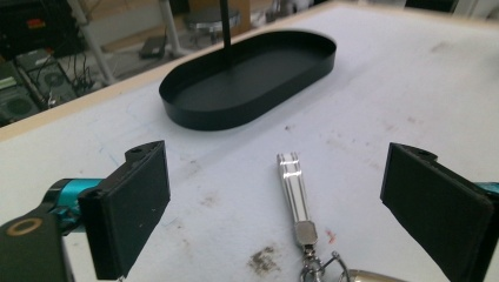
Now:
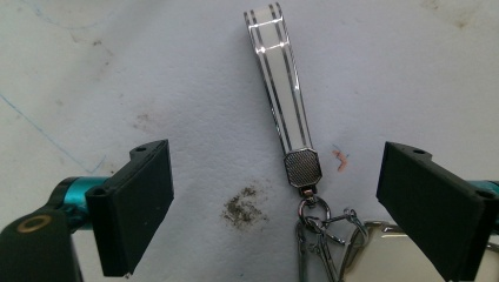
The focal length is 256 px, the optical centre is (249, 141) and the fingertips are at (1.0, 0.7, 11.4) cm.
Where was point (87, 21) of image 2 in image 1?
[191, 152]
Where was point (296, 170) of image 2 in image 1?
[301, 232]
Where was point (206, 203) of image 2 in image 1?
[238, 254]
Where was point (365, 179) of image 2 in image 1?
[347, 249]
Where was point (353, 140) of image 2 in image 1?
[338, 226]
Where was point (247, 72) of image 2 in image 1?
[276, 184]
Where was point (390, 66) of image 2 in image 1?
[356, 190]
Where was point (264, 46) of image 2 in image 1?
[288, 172]
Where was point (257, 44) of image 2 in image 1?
[284, 171]
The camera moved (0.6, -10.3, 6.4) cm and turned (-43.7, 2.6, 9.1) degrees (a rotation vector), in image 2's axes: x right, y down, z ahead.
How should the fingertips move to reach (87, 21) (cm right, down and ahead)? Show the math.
Match in image 1: (191, 152)
Lens distortion: small
Without the rotation = (191, 152) rotated by (43.7, -2.6, -9.1) degrees = (142, -68)
Parallax in y = -68 - 21 = -89 px
Pixels from centre = -68 - 141 = -209 px
Depth = (focal length * move down - pixels from centre * move ahead) / parallax = (256 * (-10.3) - (-209) * 6.4) / (-89) = (-2636.8 - (-1337.6)) / (-89) = -1299.2 / (-89) = 14.6 cm
Right of the camera = (x - centre x) * depth / focal length = (87 - 249) * 14.6 / 256 = -9.2 cm
Down from the camera = (y - centre y) * depth / focal length = (21 - 141) * 14.6 / 256 = -6.8 cm
From the fingertips = (right, down, depth) - fingertips = (-9.2, -6.8, 14.6) - (1.0, 0.7, 11.4) = (-10.2, -7.5, 3.2) cm
Is that point where the fingertips would close? no
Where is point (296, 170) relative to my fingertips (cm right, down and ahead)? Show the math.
Match in image 1: (301, 232)
Lens distortion: small
Without the rotation = (301, 232) rotated by (43.7, -2.6, -9.1) degrees = (288, 18)
Parallax in y = 18 - 170 = -152 px
Pixels from centre = 18 - 141 = -123 px
Depth = (focal length * move down - pixels from centre * move ahead) / parallax = (256 * (-10.3) - (-123) * 6.4) / (-152) = (-2636.8 - (-787.2)) / (-152) = -1849.6 / (-152) = 12.2 cm
Right of the camera = (x - centre x) * depth / focal length = (296 - 249) * 12.2 / 256 = 2.2 cm
Down from the camera = (y - centre y) * depth / focal length = (170 - 141) * 12.2 / 256 = 1.4 cm
From the fingertips = (right, down, depth) - fingertips = (2.2, 1.4, 12.2) - (1.0, 0.7, 11.4) = (1.2, 0.7, 0.8) cm
Is that point where the fingertips would close? maybe
